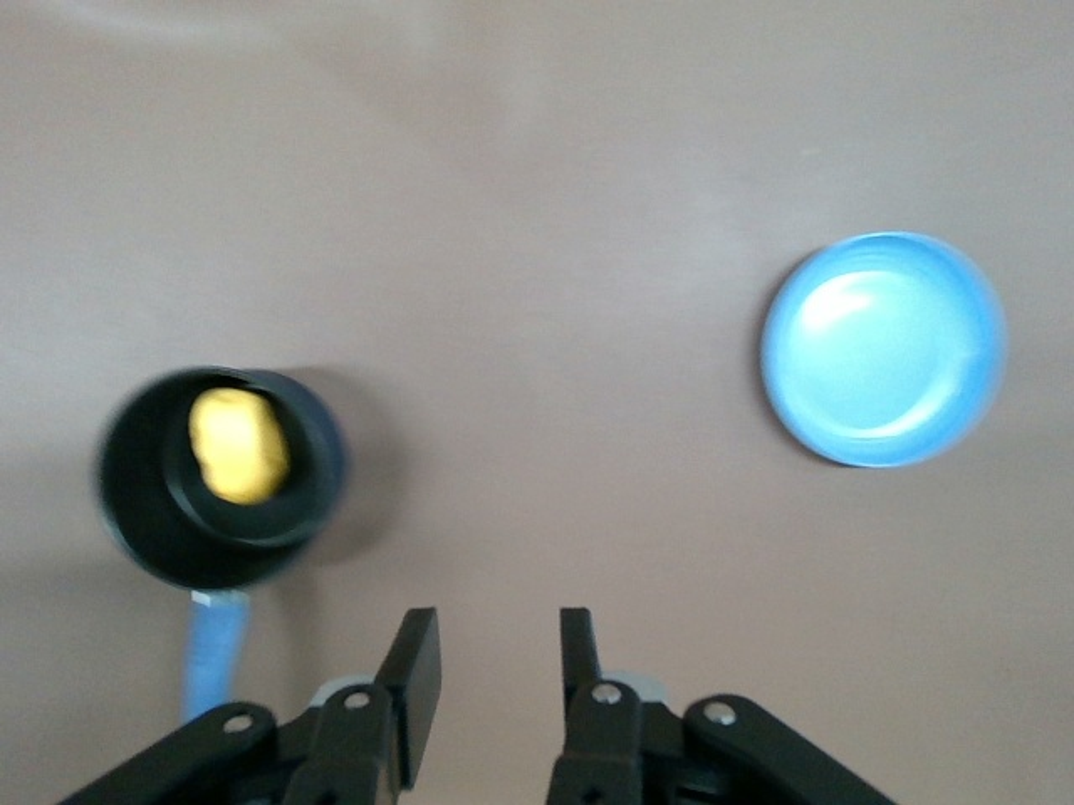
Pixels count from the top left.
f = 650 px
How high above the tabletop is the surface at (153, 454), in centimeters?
3.1 centimeters
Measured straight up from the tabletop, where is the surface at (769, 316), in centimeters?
1.6 centimeters
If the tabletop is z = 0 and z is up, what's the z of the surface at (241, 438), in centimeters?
5.1 centimeters
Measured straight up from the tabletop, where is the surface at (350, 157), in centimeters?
0.0 centimeters
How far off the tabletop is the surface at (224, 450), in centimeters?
5.1 centimeters
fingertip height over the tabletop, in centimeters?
39.9 centimeters
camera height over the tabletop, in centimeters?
55.7 centimeters
